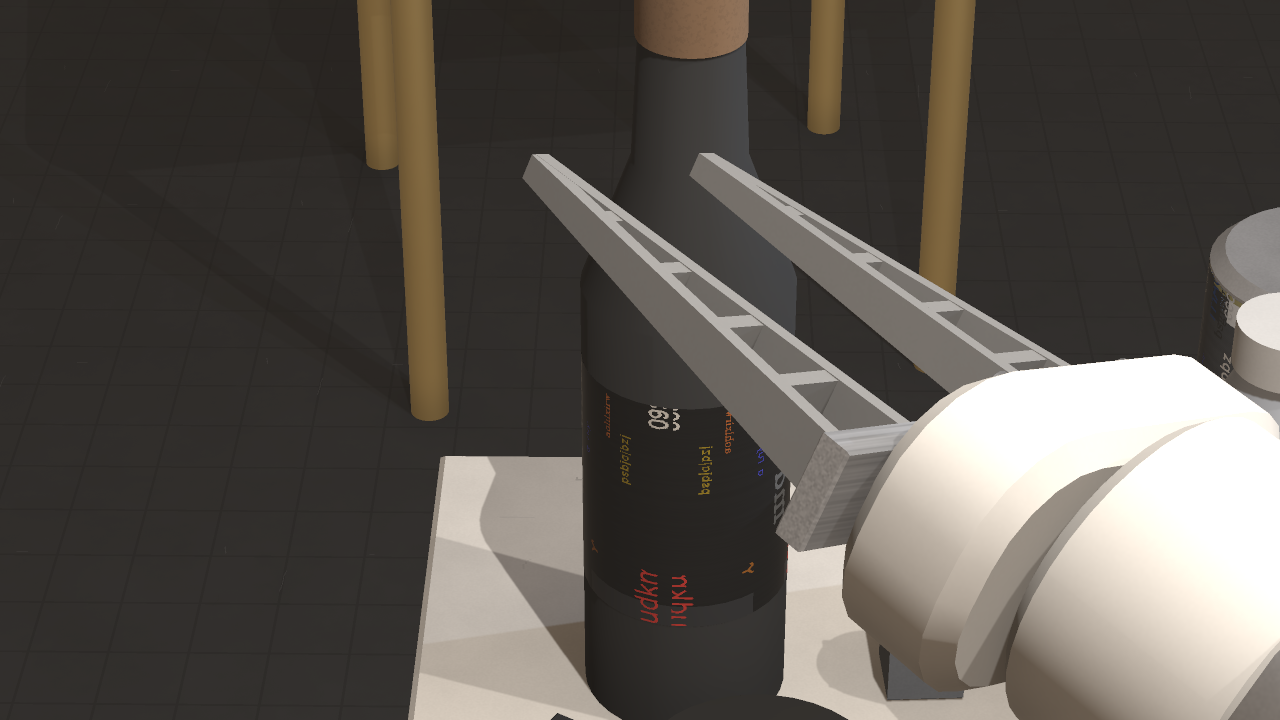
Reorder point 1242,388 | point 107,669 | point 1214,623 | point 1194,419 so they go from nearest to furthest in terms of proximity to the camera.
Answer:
point 1214,623
point 1194,419
point 1242,388
point 107,669

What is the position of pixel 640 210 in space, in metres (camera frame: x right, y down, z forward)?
(0.000, -0.040, 0.784)

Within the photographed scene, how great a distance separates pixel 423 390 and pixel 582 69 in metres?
0.568

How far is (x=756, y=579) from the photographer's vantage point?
84.0 cm

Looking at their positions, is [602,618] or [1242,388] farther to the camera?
[602,618]

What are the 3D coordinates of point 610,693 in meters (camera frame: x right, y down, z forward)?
(-0.009, 0.098, 0.866)

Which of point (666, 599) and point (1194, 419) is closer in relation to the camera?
point (1194, 419)

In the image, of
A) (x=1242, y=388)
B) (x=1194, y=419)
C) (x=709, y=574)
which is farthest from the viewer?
(x=709, y=574)

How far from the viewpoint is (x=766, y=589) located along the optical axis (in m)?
0.846

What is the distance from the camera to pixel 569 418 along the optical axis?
2.153 m

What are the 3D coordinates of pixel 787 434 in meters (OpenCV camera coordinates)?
(0.023, 0.011, 0.450)

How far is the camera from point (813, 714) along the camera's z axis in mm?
840

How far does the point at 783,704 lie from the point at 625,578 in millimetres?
59

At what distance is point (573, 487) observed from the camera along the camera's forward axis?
0.966 m

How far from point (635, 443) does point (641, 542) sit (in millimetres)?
33

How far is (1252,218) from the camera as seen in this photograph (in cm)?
87.1

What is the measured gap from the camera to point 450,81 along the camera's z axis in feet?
8.524

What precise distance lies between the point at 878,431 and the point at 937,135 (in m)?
1.671

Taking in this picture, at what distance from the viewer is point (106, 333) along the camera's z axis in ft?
7.382

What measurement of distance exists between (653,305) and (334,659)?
1.469 meters

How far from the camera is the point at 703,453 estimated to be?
807 mm

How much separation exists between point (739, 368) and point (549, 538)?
19.22 inches
